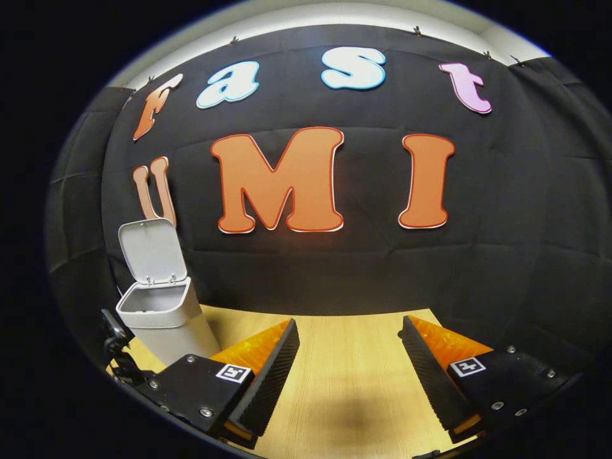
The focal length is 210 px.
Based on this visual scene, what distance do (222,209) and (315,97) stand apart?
1.436 feet

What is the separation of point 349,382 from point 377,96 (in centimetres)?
84.7

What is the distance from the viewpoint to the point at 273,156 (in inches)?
19.61

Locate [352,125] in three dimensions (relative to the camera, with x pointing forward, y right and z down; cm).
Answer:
(46.5, 11.1, -31.2)

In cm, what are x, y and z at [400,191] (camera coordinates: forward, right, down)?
(50.1, 25.2, -11.9)

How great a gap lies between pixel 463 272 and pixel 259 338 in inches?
28.89

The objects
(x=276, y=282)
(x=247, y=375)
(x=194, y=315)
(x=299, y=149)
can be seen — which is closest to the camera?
(x=247, y=375)

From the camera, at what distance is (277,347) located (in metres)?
0.102

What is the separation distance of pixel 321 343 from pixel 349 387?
0.615 feet

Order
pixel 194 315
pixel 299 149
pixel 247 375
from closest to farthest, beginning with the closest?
pixel 247 375
pixel 194 315
pixel 299 149

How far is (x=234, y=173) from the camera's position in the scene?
513 millimetres

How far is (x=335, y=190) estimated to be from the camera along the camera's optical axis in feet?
1.686

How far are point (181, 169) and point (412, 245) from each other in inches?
29.74

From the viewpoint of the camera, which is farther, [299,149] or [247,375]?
[299,149]

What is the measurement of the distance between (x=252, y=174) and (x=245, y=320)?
0.517 m

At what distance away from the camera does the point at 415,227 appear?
0.523m

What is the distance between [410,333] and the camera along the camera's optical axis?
0.108m

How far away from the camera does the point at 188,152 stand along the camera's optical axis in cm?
50.9

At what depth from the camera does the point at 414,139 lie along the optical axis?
456mm

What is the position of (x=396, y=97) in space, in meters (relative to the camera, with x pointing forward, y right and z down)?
(0.430, 0.236, -0.442)

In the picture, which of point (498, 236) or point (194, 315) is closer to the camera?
point (194, 315)

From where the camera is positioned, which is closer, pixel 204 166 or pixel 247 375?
pixel 247 375

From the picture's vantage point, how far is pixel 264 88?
453 mm
